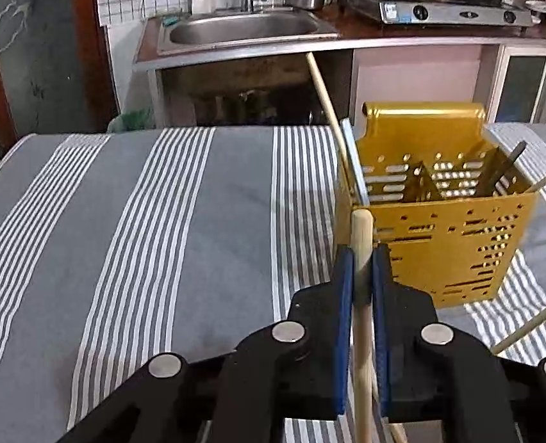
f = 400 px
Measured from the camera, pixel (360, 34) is 1.04 m away.
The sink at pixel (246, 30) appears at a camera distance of 1.11 m.
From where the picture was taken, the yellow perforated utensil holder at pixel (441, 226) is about 0.27 m away.
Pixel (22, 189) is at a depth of 0.49 m.
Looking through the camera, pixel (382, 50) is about 1.07 m away.
